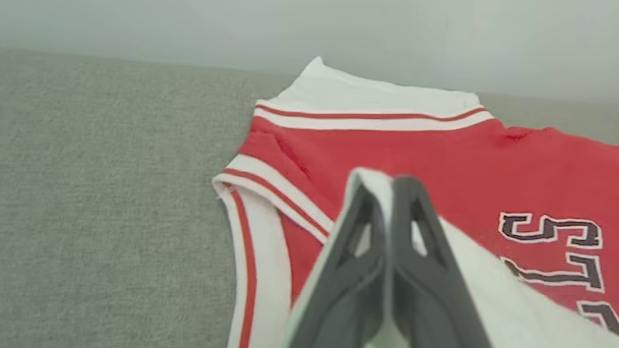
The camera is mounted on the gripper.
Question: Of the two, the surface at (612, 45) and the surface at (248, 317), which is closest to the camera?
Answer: surface at (248, 317)

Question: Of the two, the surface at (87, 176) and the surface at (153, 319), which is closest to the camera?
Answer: surface at (153, 319)

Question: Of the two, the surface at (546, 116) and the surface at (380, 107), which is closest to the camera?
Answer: surface at (380, 107)

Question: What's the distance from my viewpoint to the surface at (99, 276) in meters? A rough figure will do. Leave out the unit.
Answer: 0.20

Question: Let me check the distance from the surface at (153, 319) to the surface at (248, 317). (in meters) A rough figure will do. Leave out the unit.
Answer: 0.03

